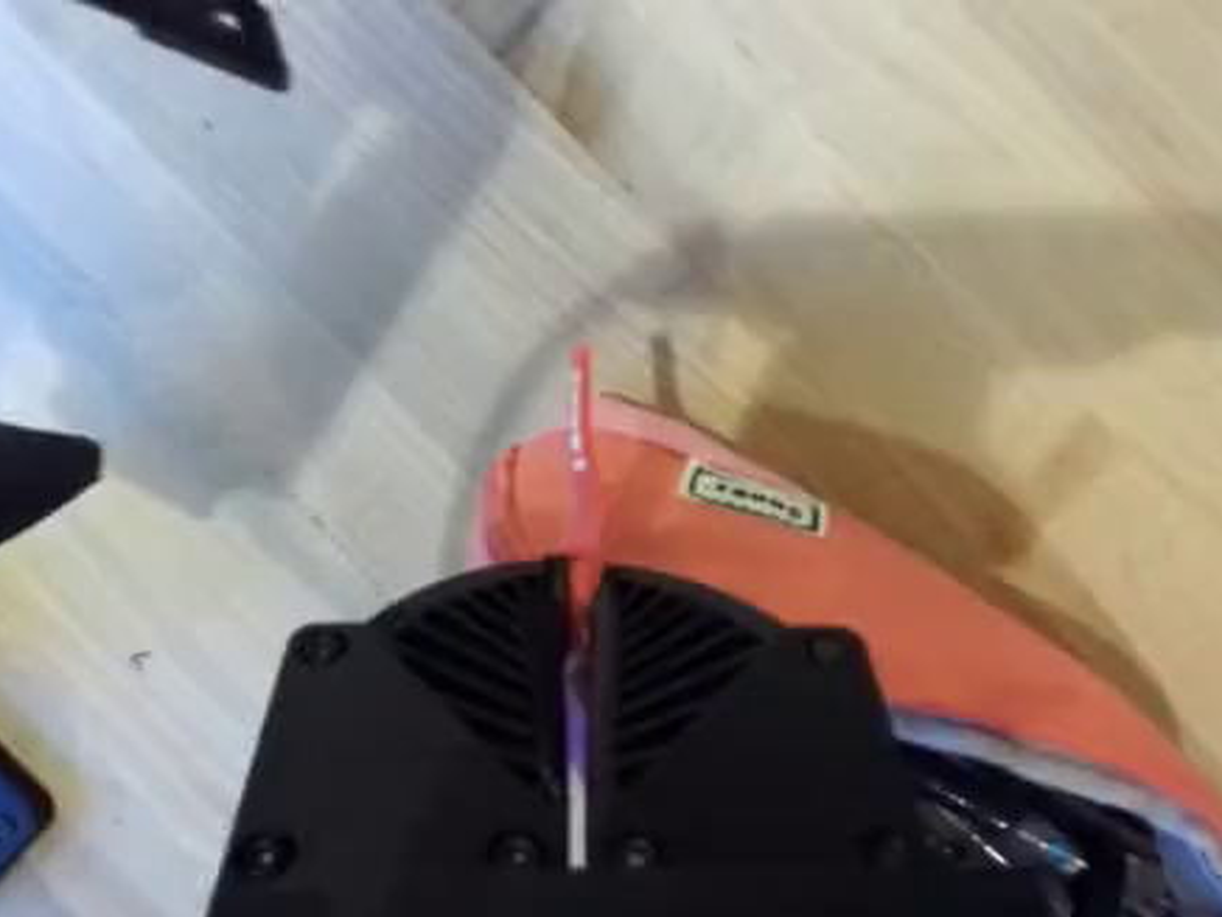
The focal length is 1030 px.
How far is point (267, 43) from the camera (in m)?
0.17
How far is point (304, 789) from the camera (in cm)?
13.4
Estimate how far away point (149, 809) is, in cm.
35.6
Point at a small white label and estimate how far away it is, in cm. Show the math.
Position in the image: (718, 489)
Edge pixels: (682, 476), (829, 522)
Size in the image = √((829 − 682)² + (522 − 476)²) = 154 px
Physical size ≈ 3.5 cm
Distance from the camera = focal length × physical size / size in the image = 1030 × 3.5 / 154 = 23.4 cm
